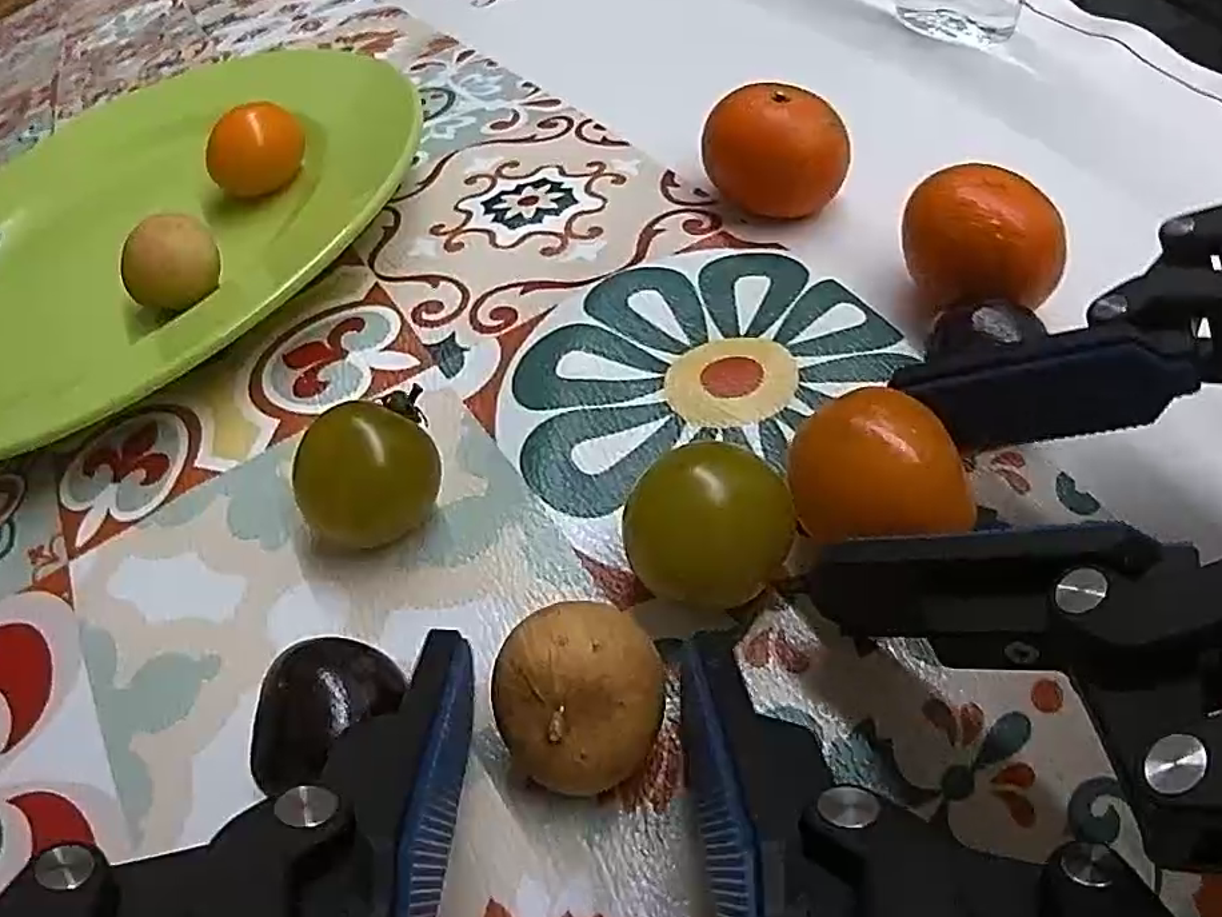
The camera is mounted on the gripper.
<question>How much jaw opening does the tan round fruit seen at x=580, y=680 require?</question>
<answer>Edge to edge, the tan round fruit seen at x=580, y=680 spans 1.0 inches.</answer>
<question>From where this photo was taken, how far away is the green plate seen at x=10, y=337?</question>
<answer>In camera coordinates, the green plate seen at x=10, y=337 has a depth of 8.4 inches.</answer>
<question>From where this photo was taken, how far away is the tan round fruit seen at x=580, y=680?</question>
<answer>Along the camera's viewing axis, the tan round fruit seen at x=580, y=680 is 4.2 inches out.</answer>
